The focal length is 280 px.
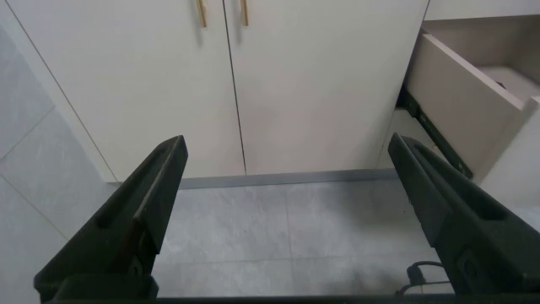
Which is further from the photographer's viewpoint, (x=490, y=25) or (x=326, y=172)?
(x=326, y=172)

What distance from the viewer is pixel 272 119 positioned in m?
0.74

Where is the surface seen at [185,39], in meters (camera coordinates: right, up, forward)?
(-0.179, 0.250, 0.578)

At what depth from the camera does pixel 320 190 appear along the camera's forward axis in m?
0.97

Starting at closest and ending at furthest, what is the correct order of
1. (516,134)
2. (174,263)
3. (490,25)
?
(516,134) → (490,25) → (174,263)

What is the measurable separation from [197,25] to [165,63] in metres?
0.12

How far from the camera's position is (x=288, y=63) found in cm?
62.8

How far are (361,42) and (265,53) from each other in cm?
21.5

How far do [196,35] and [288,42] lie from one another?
19.9 cm

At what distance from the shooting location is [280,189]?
97.7 centimetres

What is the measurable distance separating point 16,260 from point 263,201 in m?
0.64

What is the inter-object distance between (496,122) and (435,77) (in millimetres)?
179

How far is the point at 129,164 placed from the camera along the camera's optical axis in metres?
0.82

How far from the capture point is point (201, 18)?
1.734 ft

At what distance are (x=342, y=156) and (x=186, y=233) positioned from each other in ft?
1.81

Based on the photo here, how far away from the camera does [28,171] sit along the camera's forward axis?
1.895ft

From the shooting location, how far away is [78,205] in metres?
0.73

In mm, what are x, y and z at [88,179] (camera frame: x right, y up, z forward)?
(-520, -66, 775)

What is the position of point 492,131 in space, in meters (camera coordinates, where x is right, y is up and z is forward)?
(0.371, 0.042, 0.446)

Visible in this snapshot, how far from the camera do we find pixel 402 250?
2.657ft

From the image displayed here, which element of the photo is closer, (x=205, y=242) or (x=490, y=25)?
(x=490, y=25)

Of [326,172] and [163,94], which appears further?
[326,172]

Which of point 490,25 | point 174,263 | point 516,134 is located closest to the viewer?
point 516,134
